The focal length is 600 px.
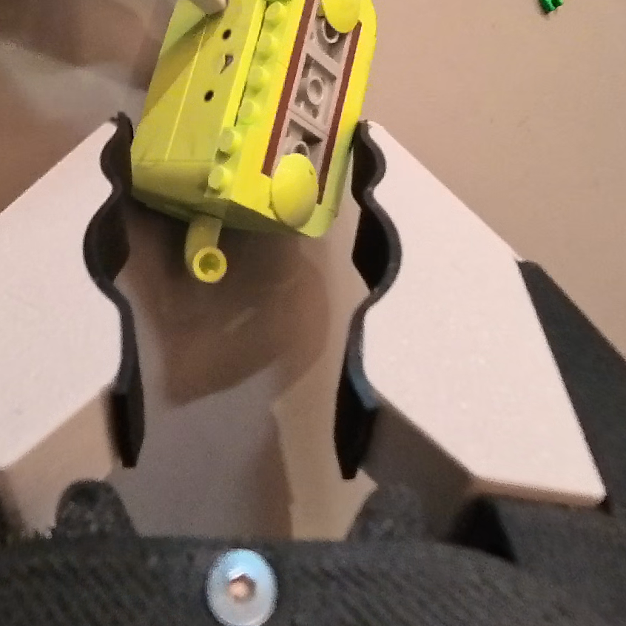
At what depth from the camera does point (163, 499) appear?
0.17 m

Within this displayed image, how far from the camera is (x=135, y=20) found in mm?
156

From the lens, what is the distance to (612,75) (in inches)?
8.23

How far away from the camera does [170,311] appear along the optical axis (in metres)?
0.16

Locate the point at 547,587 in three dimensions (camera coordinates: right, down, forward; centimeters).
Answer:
(1.9, 2.2, 5.9)

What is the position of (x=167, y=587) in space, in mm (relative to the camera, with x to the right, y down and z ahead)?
(-13, 22, 55)

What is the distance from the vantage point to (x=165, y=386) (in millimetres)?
165

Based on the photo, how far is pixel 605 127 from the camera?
20.8 cm

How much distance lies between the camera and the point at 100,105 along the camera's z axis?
154 millimetres

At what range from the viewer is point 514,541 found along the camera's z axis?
66 mm

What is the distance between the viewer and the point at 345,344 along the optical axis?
181 mm
